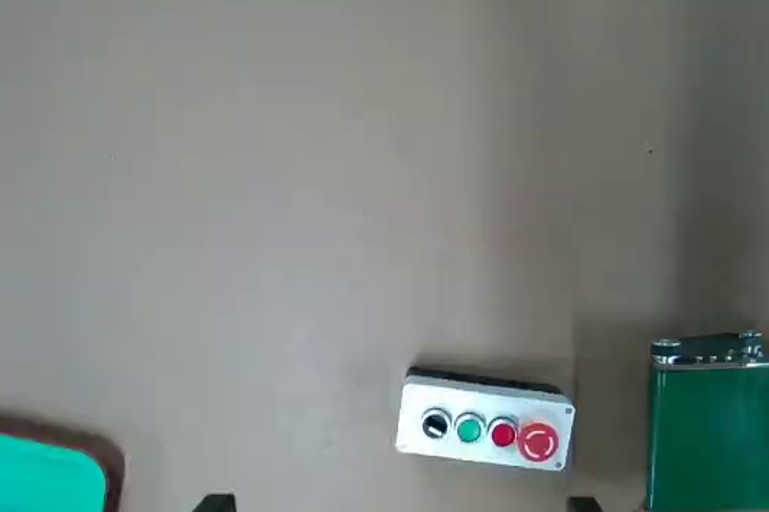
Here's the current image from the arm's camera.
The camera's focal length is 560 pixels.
1. What gripper opening do I need for the red mushroom stop button located at (537,442)? Reply in plain English.
37 mm wide.
2. Depth to the black selector knob located at (434,420), please. Reply in plain English.
That's 542 mm.
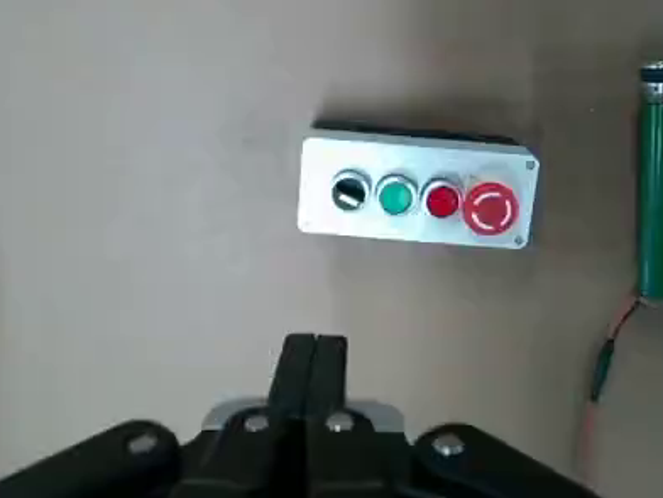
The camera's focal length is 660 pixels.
3. Depth to the red mushroom stop button located at (491,210), please. Reply in plain English.
That's 458 mm.
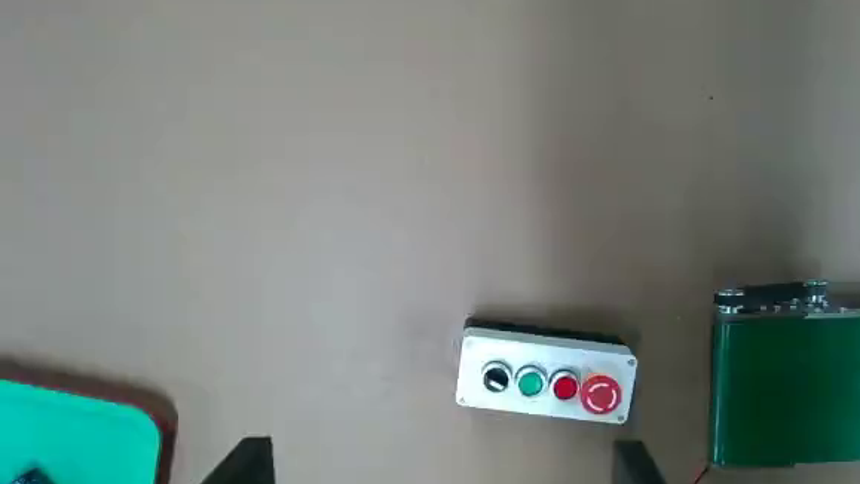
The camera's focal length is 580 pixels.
4. Depth to the control box located at (516,368), please. Reply in plain English.
That's 554 mm.
